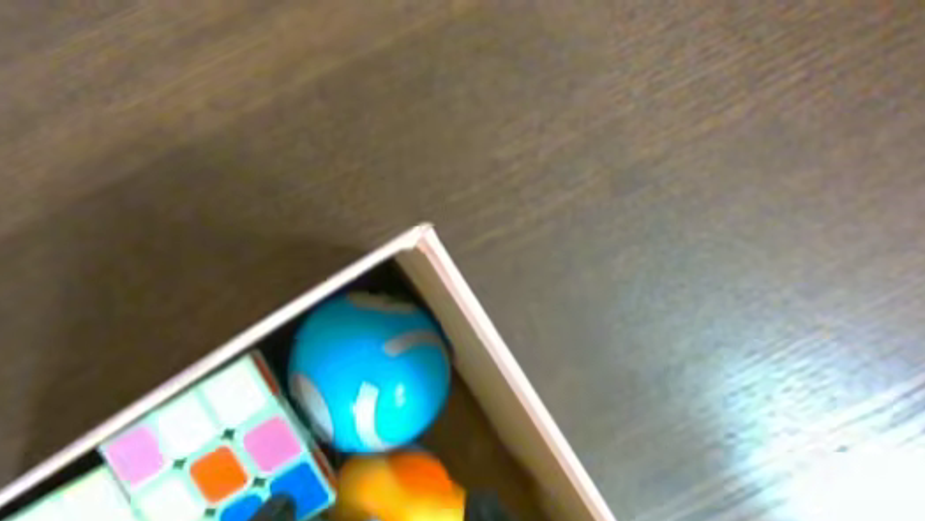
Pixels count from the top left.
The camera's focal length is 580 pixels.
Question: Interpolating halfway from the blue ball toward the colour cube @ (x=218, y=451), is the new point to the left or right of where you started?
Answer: left

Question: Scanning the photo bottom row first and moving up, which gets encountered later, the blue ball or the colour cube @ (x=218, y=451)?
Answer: the blue ball

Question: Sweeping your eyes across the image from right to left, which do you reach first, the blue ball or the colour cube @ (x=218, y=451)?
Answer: the blue ball

